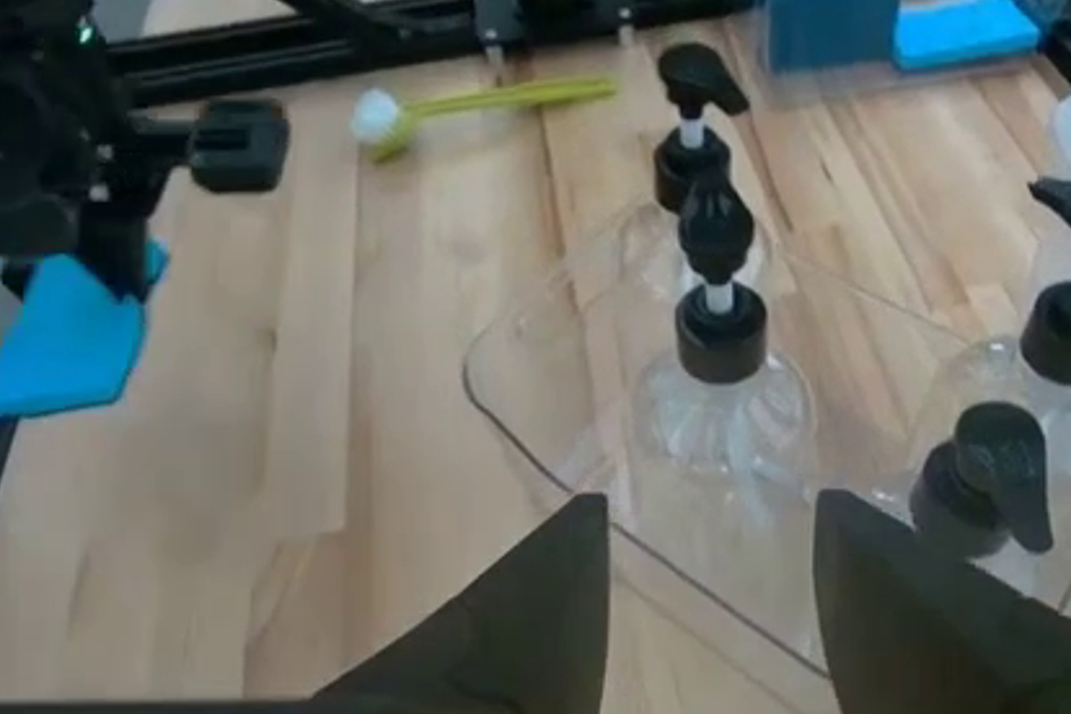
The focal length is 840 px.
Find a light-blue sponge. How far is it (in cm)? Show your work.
Location: (973, 29)
Opposite edges: (896, 43), (1028, 20)
Apparent size = √((1028 − 896)² + (43 − 20)²) = 134 px
Real size ≈ 10.5 cm
Depth = focal length × real size ÷ apparent size = 840 × 10.5 ÷ 134 = 65.8 cm
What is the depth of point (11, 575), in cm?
42.8
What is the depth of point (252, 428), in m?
0.475
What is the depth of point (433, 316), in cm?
51.7
